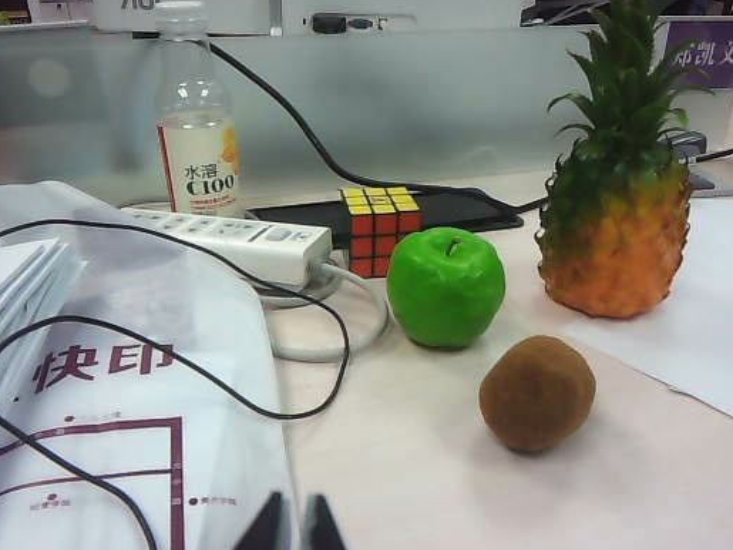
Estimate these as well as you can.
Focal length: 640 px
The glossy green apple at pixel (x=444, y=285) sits 39.8 centimetres from the camera.
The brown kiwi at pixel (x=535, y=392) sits 32.4 centimetres from the camera.
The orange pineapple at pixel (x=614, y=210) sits 42.3 centimetres from the camera.
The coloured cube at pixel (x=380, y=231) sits 50.6 centimetres from the camera.
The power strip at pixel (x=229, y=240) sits 48.8 centimetres from the camera.
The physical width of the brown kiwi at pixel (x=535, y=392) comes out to 6.2 centimetres.
